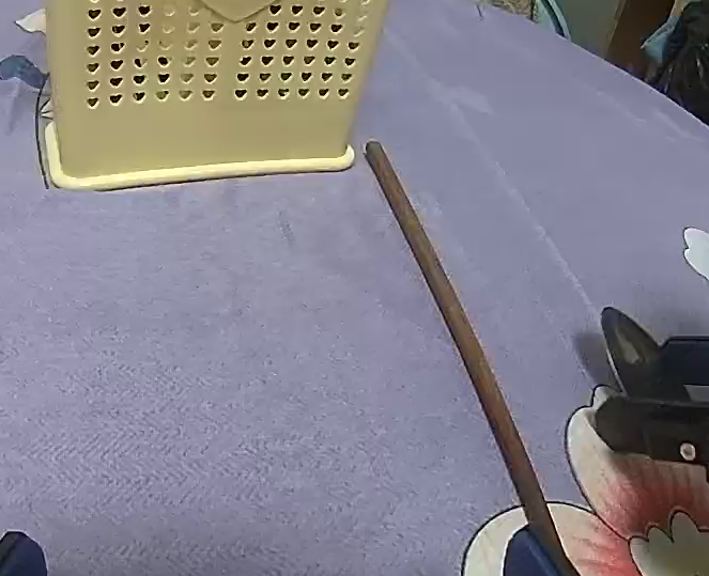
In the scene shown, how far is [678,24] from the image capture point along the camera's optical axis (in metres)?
0.759

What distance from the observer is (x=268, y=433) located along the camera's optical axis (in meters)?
0.174

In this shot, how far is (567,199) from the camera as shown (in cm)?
32.2

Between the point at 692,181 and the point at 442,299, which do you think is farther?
the point at 692,181

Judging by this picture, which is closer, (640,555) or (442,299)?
(640,555)

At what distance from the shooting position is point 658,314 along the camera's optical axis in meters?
0.266

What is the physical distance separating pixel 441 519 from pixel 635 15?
3.873 feet

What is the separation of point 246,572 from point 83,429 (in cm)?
5.8

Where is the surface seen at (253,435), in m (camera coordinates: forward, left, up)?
(0.172, 0.027, -0.040)

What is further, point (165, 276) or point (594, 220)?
point (594, 220)

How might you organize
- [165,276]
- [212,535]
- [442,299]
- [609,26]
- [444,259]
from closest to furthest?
1. [212,535]
2. [165,276]
3. [442,299]
4. [444,259]
5. [609,26]

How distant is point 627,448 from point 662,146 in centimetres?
30.2

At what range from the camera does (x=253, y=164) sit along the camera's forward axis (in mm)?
271

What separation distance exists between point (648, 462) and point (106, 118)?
0.746 ft

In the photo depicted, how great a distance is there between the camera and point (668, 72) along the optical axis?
0.770m

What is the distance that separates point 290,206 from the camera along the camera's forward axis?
25.8 cm

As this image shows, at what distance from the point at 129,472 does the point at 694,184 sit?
384mm

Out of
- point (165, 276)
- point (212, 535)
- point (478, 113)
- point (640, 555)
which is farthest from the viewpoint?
point (478, 113)

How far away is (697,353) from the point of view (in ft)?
0.710

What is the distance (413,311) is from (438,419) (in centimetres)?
4.6

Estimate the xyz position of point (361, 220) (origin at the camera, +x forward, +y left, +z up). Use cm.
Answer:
(26.2, -0.3, 2.7)

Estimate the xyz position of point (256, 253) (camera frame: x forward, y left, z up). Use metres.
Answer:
(0.232, 0.035, 0.012)

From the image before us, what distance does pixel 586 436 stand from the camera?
20.1cm
